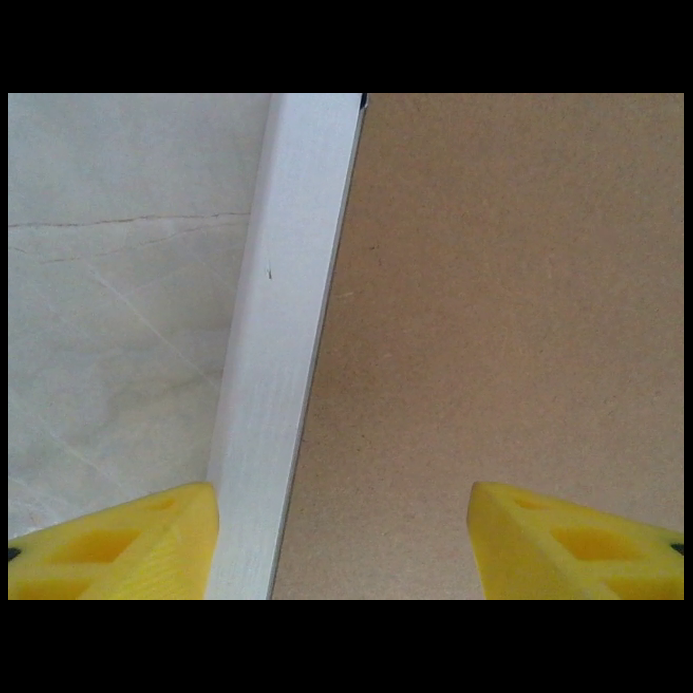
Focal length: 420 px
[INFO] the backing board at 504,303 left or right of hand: right
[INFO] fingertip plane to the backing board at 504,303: 6.7 cm
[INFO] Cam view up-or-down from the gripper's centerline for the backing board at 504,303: up
